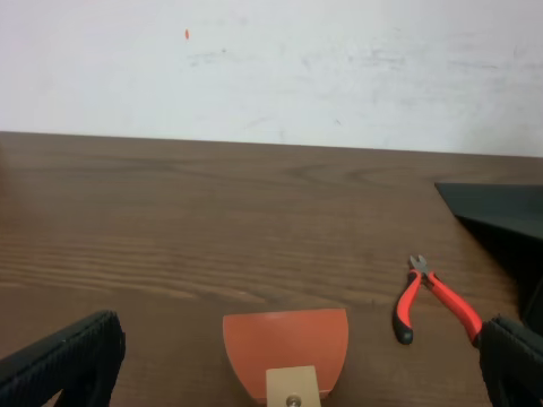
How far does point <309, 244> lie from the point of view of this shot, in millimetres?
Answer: About 390 mm
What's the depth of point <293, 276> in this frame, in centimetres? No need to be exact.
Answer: About 35 cm
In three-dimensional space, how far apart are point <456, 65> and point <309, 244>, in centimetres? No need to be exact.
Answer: About 35 cm
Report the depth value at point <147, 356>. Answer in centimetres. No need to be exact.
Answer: About 28 cm
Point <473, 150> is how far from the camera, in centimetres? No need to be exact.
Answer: About 57 cm
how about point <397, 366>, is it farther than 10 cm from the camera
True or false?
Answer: True
